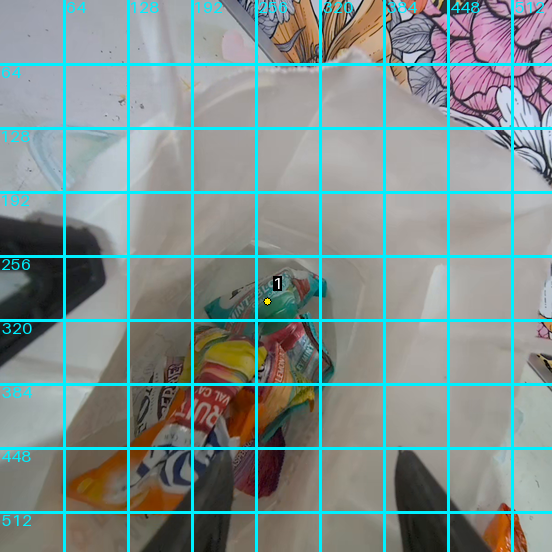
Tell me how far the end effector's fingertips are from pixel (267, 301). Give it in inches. Approximately 7.6 inches
